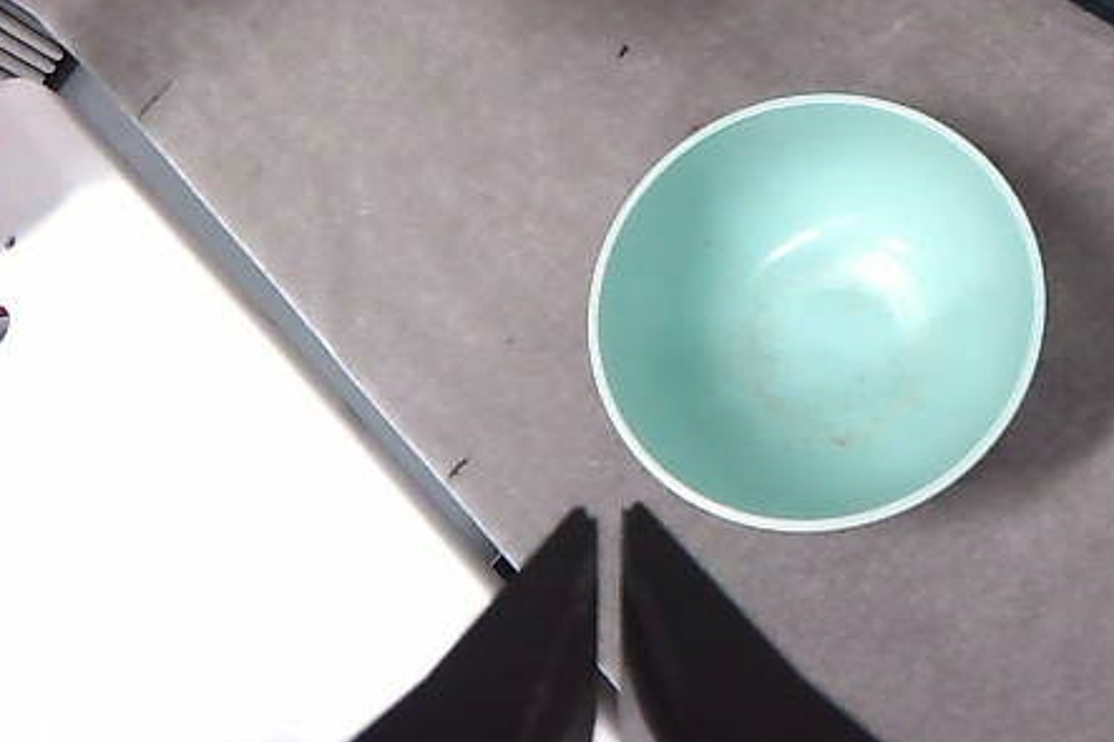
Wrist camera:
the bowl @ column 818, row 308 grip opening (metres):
0.117
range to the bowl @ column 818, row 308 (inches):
13.7
